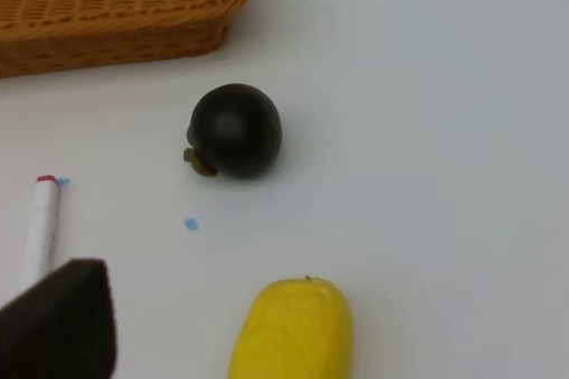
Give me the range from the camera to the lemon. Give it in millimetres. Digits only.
332

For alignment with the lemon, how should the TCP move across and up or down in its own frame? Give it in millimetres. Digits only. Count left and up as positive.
+30, -150

